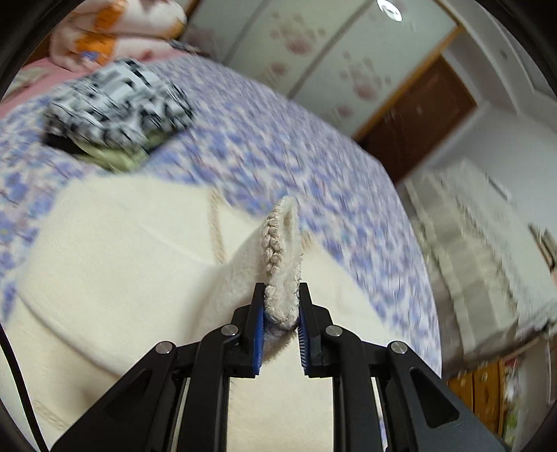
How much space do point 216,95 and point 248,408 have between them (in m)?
1.007

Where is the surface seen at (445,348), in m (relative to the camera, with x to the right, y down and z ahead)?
(0.865, 0.579, 0.728)

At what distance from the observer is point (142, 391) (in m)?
0.042

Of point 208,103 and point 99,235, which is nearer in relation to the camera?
point 99,235

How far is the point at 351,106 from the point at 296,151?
1.373m

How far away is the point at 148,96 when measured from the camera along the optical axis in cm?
35.5

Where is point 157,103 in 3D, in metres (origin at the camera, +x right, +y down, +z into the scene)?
(-0.266, -0.295, 0.354)

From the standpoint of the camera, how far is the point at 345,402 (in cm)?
4.2

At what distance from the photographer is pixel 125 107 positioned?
1.029ft

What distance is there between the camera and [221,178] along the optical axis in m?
0.429

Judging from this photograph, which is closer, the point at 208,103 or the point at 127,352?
the point at 127,352

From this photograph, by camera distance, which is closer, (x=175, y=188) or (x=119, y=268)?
(x=119, y=268)

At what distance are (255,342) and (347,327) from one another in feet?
1.153

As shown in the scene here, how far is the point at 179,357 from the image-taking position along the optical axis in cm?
6.2

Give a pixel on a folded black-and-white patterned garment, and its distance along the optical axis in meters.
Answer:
(114,104), 0.309 meters

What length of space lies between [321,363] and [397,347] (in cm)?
2.8

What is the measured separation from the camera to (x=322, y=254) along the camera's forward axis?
44.2 centimetres

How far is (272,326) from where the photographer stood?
98mm
